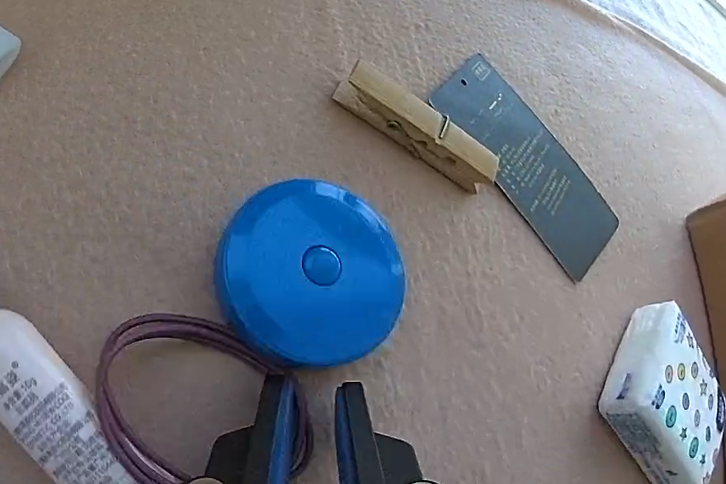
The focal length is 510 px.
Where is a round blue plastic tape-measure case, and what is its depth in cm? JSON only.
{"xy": [308, 265], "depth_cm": 12.5}
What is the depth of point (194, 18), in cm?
14.9
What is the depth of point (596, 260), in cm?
19.0
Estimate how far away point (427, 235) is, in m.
0.158
